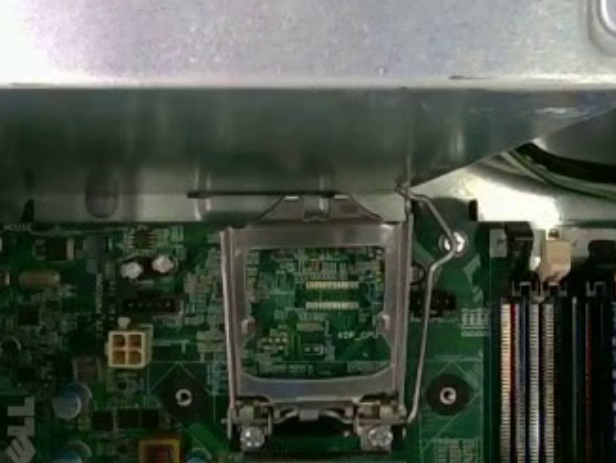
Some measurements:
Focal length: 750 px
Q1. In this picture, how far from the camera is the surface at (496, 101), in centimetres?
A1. 8.1 centimetres

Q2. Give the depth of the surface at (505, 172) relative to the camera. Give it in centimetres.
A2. 22.5 centimetres

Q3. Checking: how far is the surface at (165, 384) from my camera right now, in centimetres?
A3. 21.1 centimetres

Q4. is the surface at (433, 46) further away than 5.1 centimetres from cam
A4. Yes

